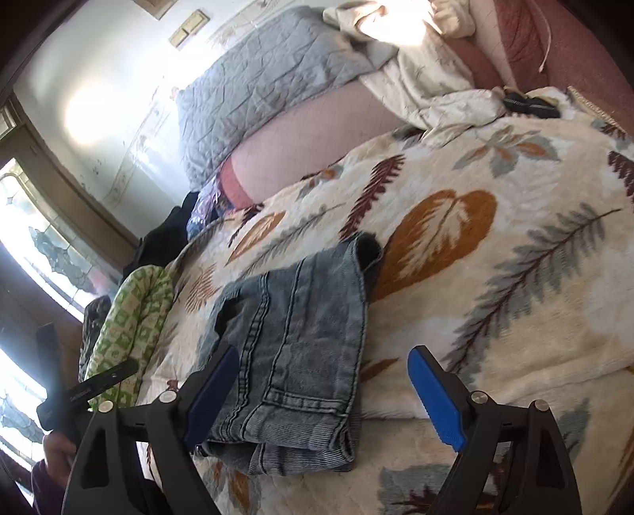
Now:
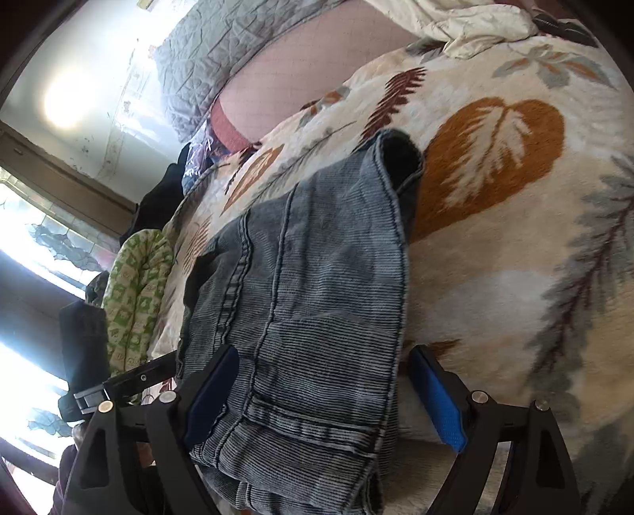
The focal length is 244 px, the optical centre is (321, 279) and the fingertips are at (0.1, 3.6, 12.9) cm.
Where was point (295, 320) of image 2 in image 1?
[300, 343]
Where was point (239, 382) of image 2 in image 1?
[262, 380]
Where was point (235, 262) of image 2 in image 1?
[257, 306]
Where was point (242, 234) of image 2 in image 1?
[262, 288]
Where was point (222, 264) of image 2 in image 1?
[246, 307]
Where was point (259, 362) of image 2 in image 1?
[276, 367]
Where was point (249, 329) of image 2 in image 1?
[268, 348]
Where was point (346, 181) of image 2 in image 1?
[334, 262]
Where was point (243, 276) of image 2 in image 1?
[264, 316]
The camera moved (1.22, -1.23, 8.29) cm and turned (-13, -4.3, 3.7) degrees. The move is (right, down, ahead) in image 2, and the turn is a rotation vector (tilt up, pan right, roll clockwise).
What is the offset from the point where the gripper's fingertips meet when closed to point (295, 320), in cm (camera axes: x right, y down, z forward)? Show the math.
Same point in image 1: (300, 343)
Lens distortion: small
With the camera's turn undone = (300, 343) rotated by (13, 4.3, -3.7) degrees = (321, 287)
Disparity in y = 287 - 320 = -33 px
Pixels from centre = 287 - 279 = 8 px
Depth = (focal length * move down - pixels from centre * move ahead) / disparity = (244 * (-1.23) - 8 * 8.29) / (-33) = (-300.12 - 66.32) / (-33) = -366.44 / (-33) = 11.1 cm
Right of the camera = (x - centre x) * depth / focal length = (295 - 321) * 11.1 / 244 = -1.2 cm
Down from the camera = (y - centre y) * depth / focal length = (320 - 279) * 11.1 / 244 = 1.9 cm
Offset = (right, down, depth) - fingertips = (-1.2, 1.9, 11.1) - (0.1, 3.6, 12.9) = (-1.3, -1.7, -1.8) cm
Between the fingers? no
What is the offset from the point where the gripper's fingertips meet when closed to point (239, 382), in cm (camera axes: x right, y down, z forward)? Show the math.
Same point in image 1: (262, 380)
Lens distortion: noticeable, but triangulation still works here
With the camera's turn undone = (262, 380) rotated by (13, 4.3, -3.7) degrees = (289, 322)
Disparity in y = 322 - 382 = -60 px
Pixels from centre = 322 - 279 = 43 px
Depth = (focal length * move down - pixels from centre * move ahead) / disparity = (244 * (-1.23) - 43 * 8.29) / (-60) = (-300.12 - 356.47) / (-60) = -656.59 / (-60) = 10.9 cm
Right of the camera ≈ -4.0 cm
Down from the camera ≈ 5.1 cm
Offset = (right, down, depth) - fingertips = (-4.0, 5.1, 10.9) - (0.1, 3.6, 12.9) = (-4.1, 1.5, -2.0) cm
Between the fingers? maybe
